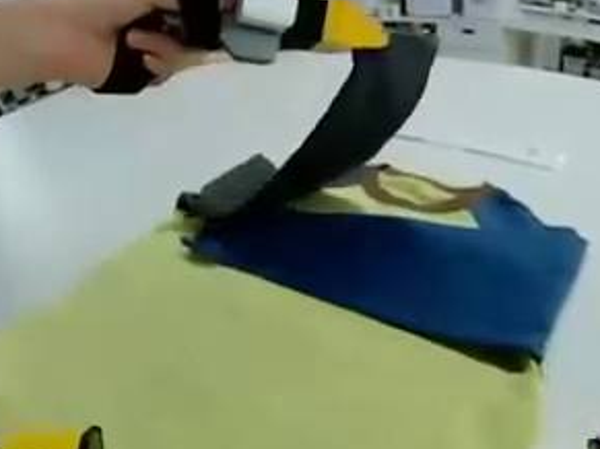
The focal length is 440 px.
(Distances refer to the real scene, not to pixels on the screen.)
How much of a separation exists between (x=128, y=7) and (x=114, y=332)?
0.215m

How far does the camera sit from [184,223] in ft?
1.341

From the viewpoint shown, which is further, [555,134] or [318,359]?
[555,134]

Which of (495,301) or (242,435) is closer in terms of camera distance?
(242,435)

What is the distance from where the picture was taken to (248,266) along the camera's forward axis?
13.20 inches

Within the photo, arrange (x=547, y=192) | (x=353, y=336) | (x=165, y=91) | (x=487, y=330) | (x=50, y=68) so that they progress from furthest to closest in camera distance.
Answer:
(x=165, y=91) → (x=547, y=192) → (x=353, y=336) → (x=487, y=330) → (x=50, y=68)

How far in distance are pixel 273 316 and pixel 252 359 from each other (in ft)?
0.133

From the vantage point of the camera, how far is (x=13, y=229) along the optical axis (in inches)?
18.51

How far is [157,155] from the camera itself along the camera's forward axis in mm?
613

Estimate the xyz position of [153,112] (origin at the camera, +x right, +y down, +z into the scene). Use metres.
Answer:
(-0.311, -0.236, 0.867)

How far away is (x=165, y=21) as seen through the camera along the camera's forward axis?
0.713ft

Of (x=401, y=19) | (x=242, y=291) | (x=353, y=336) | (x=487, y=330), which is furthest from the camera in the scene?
(x=401, y=19)

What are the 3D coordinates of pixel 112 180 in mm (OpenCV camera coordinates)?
(-256, -61, 556)

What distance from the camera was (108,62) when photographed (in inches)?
8.36

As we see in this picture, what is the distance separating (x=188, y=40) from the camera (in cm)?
22.1

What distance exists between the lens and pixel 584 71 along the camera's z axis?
3764mm

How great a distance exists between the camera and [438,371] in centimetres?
22.6

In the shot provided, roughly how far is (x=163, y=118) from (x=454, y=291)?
693 mm

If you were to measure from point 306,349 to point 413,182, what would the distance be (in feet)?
0.741

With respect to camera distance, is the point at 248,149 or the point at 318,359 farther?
the point at 248,149

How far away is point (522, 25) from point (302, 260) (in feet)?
7.702

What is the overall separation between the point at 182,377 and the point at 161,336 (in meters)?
0.044

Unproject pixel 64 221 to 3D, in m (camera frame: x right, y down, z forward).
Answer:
(-0.279, -0.005, 0.466)
